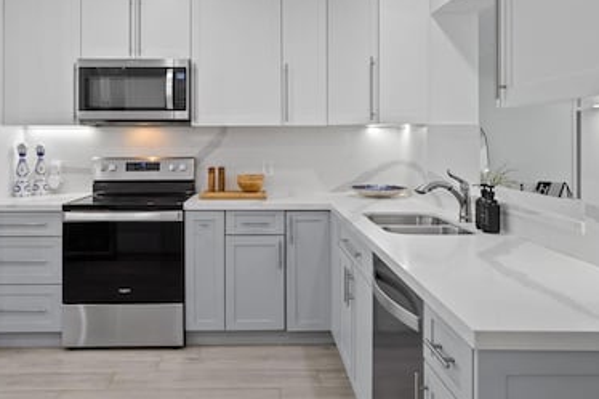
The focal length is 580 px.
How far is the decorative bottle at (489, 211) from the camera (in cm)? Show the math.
Endpoints: (488, 183), (488, 233)
Physical size ≈ 20.7 cm
Size in pixels = 233 - 183 = 50 px
Distance from the camera = focal length * physical size / size in pixels = 580 * 20.7 / 50 = 240.1 cm
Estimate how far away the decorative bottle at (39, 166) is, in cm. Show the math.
Endpoints: (41, 144), (39, 195)
Physical size ≈ 35.6 cm
Size in pixels = sqrt((41 - 39)^2 + (195 - 144)^2) = 51 px
Distance from the camera = focal length * physical size / size in pixels = 580 * 35.6 / 51 = 404.9 cm
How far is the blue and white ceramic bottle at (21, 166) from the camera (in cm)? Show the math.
Endpoints: (24, 143), (19, 196)
Physical size ≈ 36.4 cm
Size in pixels = sqrt((24 - 19)^2 + (196 - 143)^2) = 53 px
Distance from the camera = focal length * physical size / size in pixels = 580 * 36.4 / 53 = 398.3 cm
